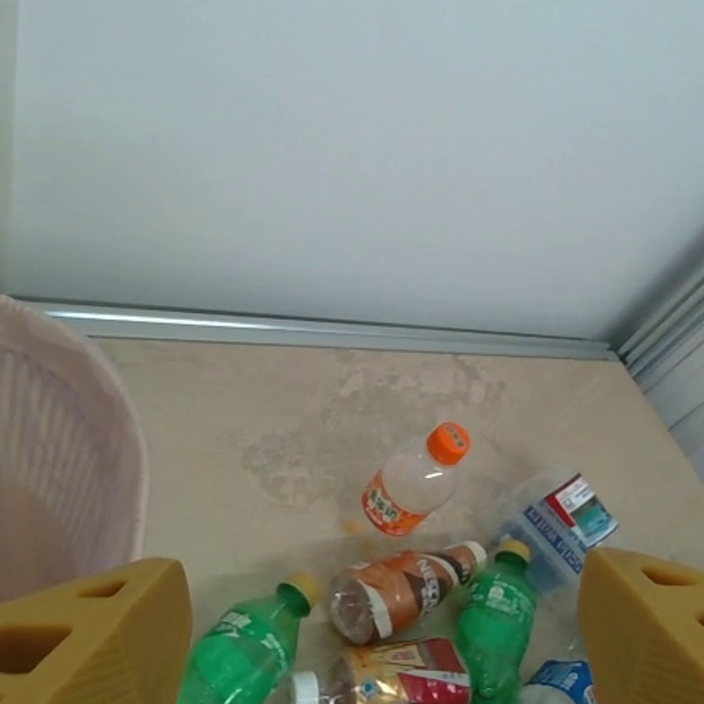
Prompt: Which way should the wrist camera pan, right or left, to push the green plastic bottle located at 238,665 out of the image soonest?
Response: right

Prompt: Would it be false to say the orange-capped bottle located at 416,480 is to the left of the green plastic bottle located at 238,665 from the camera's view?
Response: yes

